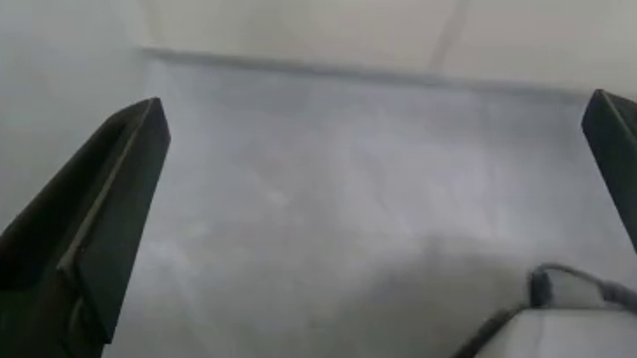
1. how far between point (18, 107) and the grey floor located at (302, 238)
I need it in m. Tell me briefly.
Looks like 0.441 metres.
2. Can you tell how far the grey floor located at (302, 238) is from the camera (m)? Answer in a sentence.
It's 0.848 metres away.
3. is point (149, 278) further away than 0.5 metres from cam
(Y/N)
Y
